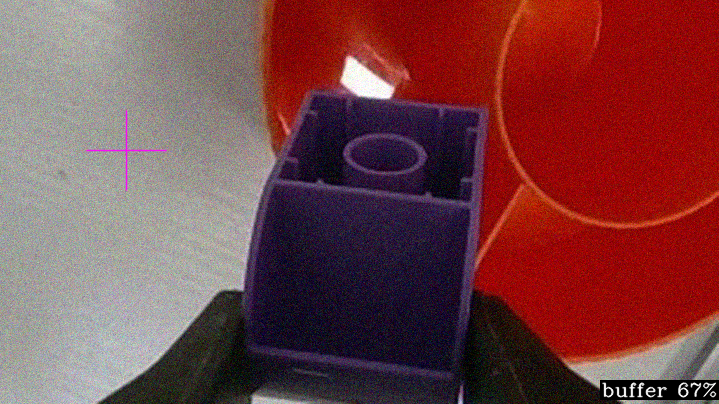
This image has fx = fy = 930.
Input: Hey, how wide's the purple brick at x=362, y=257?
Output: 1.3 in
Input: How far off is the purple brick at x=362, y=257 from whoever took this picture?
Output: 5.4 in
